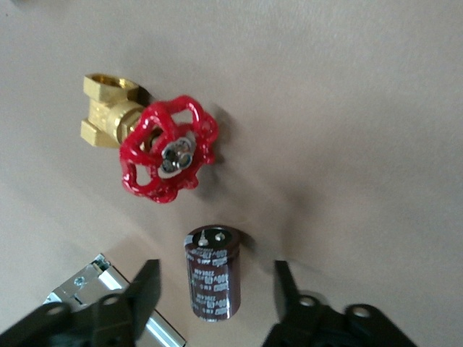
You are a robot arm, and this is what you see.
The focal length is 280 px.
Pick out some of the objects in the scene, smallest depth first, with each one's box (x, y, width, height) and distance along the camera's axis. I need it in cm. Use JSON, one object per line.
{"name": "brass valve red handle", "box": [119, 95, 99, 108], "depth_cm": 11.7}
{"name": "black cylindrical capacitor", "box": [184, 225, 57, 97], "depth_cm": 14.1}

